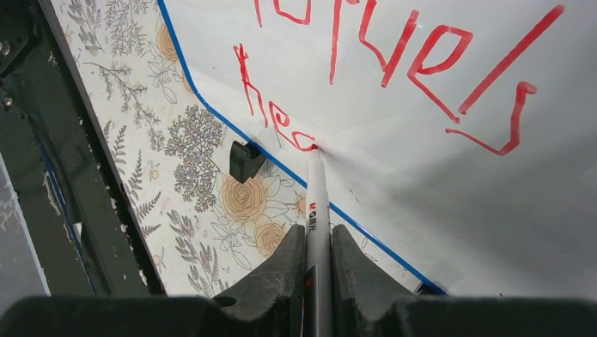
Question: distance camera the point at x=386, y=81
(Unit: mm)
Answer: Around 125 mm

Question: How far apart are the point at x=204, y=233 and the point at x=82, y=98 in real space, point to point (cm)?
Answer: Around 19.0 cm

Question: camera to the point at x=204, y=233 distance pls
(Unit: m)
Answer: Around 0.300 m

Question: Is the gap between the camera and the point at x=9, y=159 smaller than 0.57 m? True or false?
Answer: True

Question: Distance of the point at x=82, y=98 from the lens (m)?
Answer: Around 0.368 m

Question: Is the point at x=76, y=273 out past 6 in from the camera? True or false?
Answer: True

